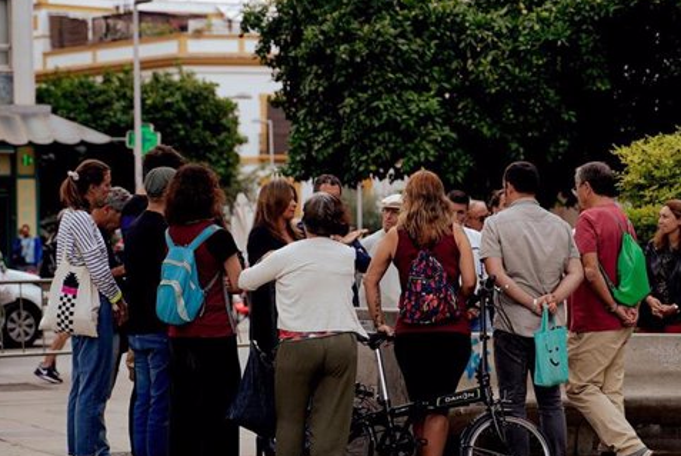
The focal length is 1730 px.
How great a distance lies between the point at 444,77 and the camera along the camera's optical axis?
35.7 meters

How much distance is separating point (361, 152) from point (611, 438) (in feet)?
85.3

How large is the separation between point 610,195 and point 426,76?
2510 cm

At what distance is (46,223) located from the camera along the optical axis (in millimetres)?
46967

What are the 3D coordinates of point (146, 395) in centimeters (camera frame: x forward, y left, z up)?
(1027, 115, -99)

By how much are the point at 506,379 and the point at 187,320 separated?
6.23 feet

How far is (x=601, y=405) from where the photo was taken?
10.2 m

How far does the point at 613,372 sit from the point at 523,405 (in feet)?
2.30

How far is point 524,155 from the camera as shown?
36410 mm

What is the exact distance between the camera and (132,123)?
64711 mm

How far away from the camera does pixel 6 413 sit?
15.2 m

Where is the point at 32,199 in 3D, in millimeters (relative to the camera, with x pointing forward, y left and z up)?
(42187, 7502, 693)

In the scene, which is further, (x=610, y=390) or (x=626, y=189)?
(x=626, y=189)

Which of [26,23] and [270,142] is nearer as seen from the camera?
[26,23]

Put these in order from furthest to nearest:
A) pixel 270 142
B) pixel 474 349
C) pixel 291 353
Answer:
1. pixel 270 142
2. pixel 474 349
3. pixel 291 353

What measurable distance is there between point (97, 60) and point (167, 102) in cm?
1398

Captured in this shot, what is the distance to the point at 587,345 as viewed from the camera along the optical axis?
10279 millimetres

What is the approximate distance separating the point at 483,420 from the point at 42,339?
1187 cm

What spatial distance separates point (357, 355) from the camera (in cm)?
1011

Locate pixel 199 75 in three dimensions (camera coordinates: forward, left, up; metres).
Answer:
(76.62, 6.25, 6.75)

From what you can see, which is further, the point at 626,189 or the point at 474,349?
the point at 626,189

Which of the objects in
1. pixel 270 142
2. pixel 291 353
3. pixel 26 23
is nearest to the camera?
pixel 291 353

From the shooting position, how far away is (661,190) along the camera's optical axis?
16235mm
